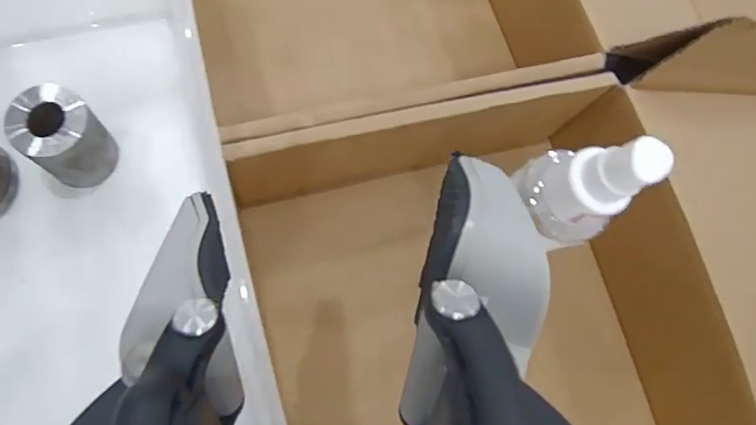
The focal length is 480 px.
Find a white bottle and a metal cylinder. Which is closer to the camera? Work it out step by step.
White bottle: at (572, 194), depth ≈ 17.5 cm
Metal cylinder: at (49, 125), depth ≈ 23.3 cm
Compare the depths: 17.5 < 23.3
Answer: white bottle
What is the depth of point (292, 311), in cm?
26.1
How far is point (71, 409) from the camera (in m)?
0.24
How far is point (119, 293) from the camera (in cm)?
25.6
